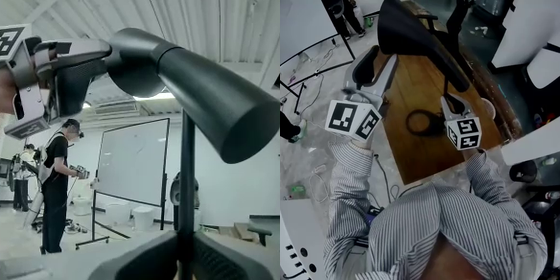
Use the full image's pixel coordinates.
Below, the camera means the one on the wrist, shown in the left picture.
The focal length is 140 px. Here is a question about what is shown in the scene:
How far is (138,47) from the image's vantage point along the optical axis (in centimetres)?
18.8

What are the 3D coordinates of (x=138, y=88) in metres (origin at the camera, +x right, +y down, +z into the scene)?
(-0.004, -0.084, 0.241)

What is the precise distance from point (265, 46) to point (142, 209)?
3.819m

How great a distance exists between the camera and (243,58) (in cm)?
171.9

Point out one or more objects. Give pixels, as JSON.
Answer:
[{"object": "stem", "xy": [186, 202]}]

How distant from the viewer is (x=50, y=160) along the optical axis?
1.531 meters

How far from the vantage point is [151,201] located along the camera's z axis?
4.498 ft

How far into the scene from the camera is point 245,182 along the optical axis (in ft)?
8.615

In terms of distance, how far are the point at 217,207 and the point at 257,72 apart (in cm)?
289.2

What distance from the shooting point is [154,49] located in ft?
0.528

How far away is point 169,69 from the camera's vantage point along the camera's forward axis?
12.6 cm

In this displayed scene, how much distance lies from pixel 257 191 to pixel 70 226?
169.77 inches

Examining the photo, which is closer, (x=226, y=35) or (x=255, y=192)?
(x=226, y=35)

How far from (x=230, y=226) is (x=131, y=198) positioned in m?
2.575

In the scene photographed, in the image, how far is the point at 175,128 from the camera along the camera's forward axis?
11.846ft

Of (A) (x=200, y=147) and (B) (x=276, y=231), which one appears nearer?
(B) (x=276, y=231)

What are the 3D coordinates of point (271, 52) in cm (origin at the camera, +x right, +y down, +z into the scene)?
(149.3, -117.8, 118.6)
